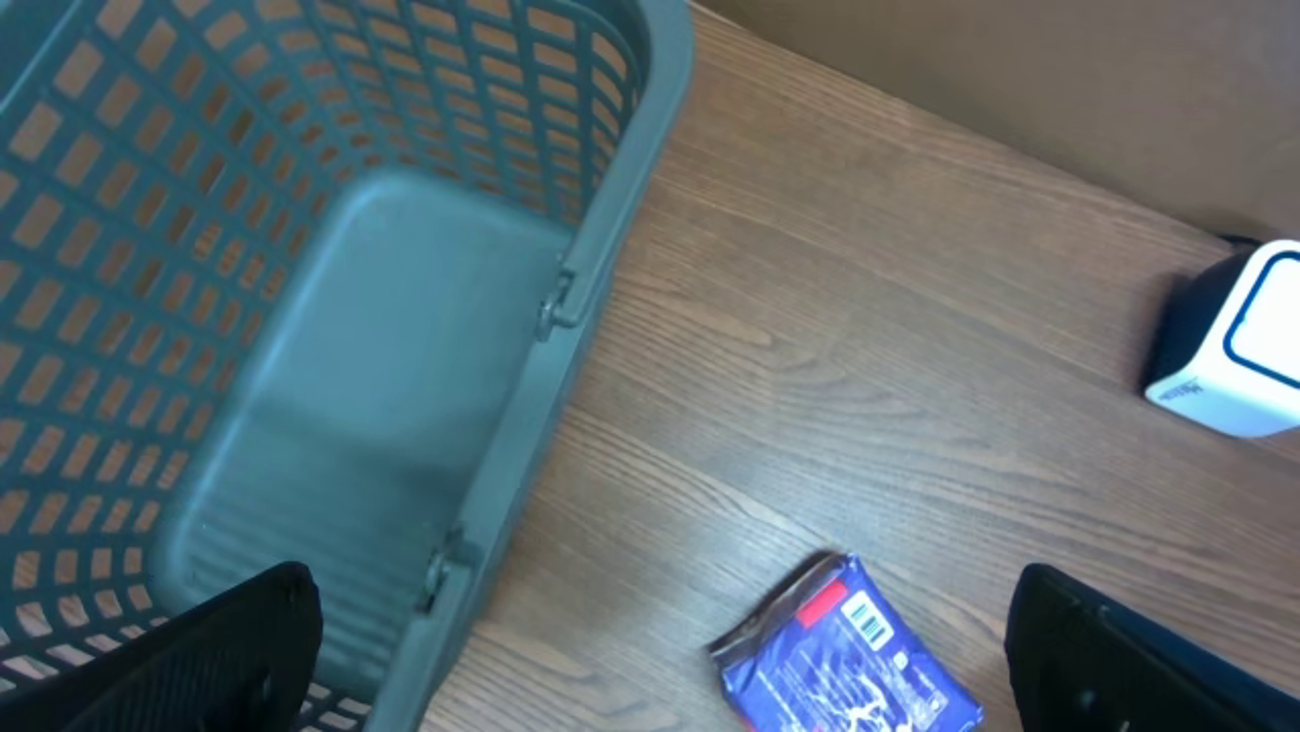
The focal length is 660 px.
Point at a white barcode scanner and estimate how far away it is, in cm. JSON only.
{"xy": [1225, 358], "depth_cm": 46.5}
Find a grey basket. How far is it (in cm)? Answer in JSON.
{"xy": [321, 184], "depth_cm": 50.1}
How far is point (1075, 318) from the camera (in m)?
0.539
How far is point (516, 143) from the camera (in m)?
0.433
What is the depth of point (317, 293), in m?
0.517
